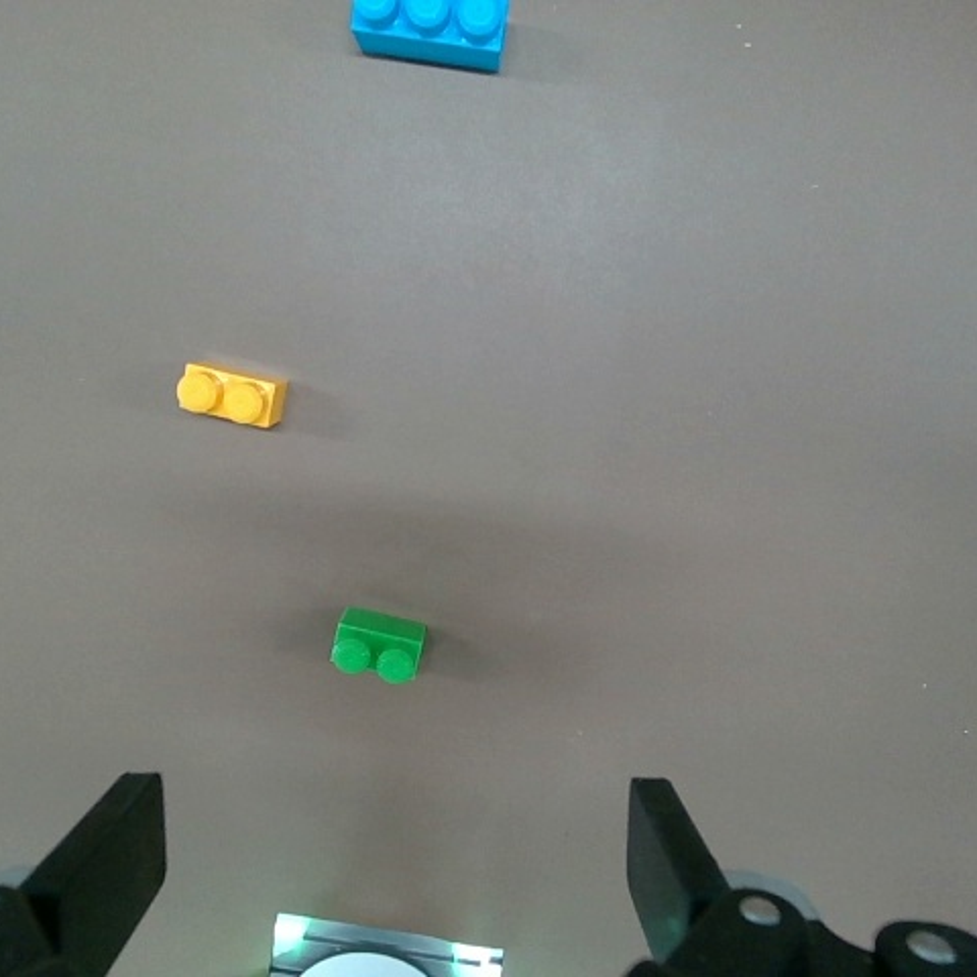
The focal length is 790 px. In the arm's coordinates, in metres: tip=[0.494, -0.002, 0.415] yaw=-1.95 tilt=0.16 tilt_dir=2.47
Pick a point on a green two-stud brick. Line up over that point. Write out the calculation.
Green two-stud brick: at (377, 642)
Where the gripper would land: (461, 444)
Offset right in the picture ≈ -0.062 m
Offset up in the picture ≈ -0.134 m
Picture right, in the arm's axes = (cos(yaw), sin(yaw)) = (cos(-1.95), sin(-1.95)) = (-0.370, -0.929)
Picture up, in the arm's axes = (-sin(yaw), cos(yaw)) = (0.929, -0.370)
Move = offset right × picture right + offset up × picture up = -0.062 × (-0.370, -0.929) + (-0.134) × (0.929, -0.370) = (-0.102, 0.107) m
Goal = tip + move = (0.494, -0.002) + (-0.102, 0.107) = (0.392, 0.105) m
Distance to move = √((-0.102)² + 0.107²) = 0.148 m
Lined up already (within 0.02 m)? 0.148 ≥ 0.02, so no
